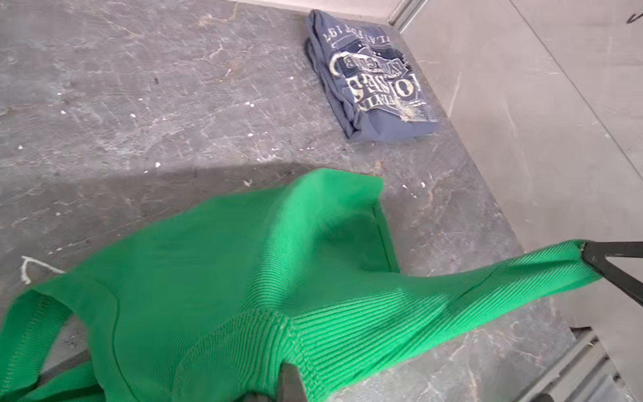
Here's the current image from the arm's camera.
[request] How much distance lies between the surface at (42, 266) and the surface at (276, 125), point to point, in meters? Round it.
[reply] About 0.34 m.
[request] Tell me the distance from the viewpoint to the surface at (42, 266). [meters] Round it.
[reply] About 0.27 m.
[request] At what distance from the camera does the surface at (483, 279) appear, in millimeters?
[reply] About 233 mm.
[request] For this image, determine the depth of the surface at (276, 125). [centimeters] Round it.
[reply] About 50 cm.
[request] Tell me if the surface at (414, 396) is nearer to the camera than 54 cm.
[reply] Yes.
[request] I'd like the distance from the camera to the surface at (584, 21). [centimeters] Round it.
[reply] About 62 cm.
